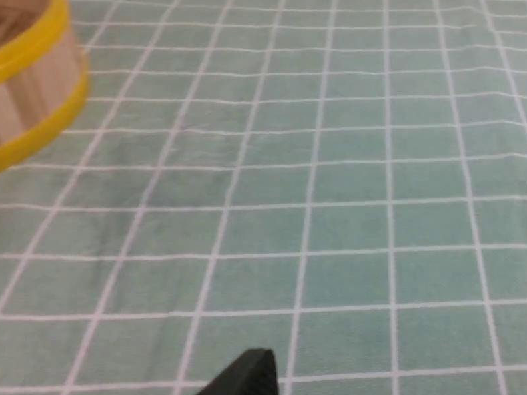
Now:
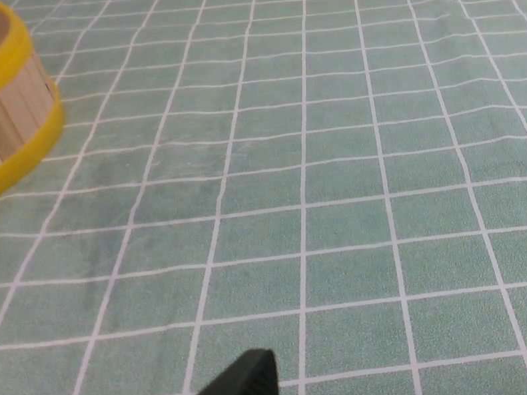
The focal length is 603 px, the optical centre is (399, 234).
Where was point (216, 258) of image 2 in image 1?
[220, 250]
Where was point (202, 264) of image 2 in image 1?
[206, 254]
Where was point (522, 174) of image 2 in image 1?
[521, 193]
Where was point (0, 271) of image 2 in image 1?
[13, 241]
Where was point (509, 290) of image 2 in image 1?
[493, 307]
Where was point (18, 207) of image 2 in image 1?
[38, 178]
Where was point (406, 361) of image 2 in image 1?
[388, 368]
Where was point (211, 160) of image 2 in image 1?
[226, 150]
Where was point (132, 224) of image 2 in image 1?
[143, 207]
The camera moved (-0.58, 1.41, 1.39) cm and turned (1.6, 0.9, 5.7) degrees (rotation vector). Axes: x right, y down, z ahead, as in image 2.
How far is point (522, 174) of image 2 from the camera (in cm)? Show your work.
Match in image 1: (521, 193)
Lens distortion: small
Corrected for the turn = (521, 193) rotated by (-1.6, -0.9, -5.7) degrees = (507, 199)
Parallax in y = 199 - 174 = 25 px
Pixels from centre = 199 - 234 = -35 px
Depth = (focal length · move down - pixels from centre · move ahead) / parallax = (603 · 1.41 - (-35) · 1.39) / 25 = (850.23 - (-48.65)) / 25 = 898.88 / 25 = 36.0 cm
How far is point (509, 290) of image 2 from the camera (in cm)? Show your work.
Match in image 1: (493, 307)
Lens distortion: small
Corrected for the turn = (493, 307) rotated by (-1.6, -0.9, -5.7) degrees = (491, 315)
Parallax in y = 315 - 290 = 25 px
Pixels from centre = 315 - 234 = 81 px
Depth = (focal length · move down - pixels from centre · move ahead) / parallax = (603 · 1.41 - 81 · 1.39) / 25 = (850.23 - 112.59) / 25 = 737.64 / 25 = 29.5 cm
